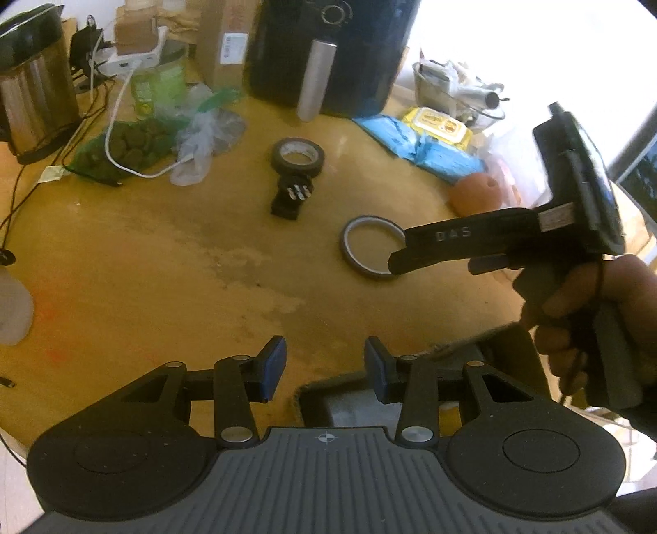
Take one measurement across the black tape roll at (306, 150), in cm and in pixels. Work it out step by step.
Actual span: about 7.0 cm
Opposite edges: (271, 154), (324, 159)
Apparent span = sqrt((324 - 271)^2 + (159 - 154)^2) = 53 px
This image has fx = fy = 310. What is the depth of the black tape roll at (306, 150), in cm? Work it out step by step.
Depth = focal length * actual span / apparent span = 310 * 7.0 / 53 = 40.9 cm
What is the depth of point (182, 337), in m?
0.254
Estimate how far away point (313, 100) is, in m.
0.386
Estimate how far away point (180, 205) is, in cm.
32.5
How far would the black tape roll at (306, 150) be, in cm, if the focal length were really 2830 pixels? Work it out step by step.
Depth = focal length * actual span / apparent span = 2830 * 7.0 / 53 = 373.8 cm
